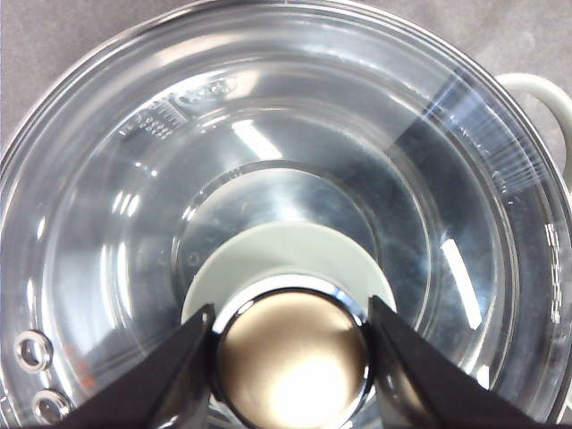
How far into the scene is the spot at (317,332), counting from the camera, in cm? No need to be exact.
10 cm.

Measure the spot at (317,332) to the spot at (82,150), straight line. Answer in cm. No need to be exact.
About 12 cm, straight-line.

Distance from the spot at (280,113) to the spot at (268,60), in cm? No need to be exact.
roughly 5 cm

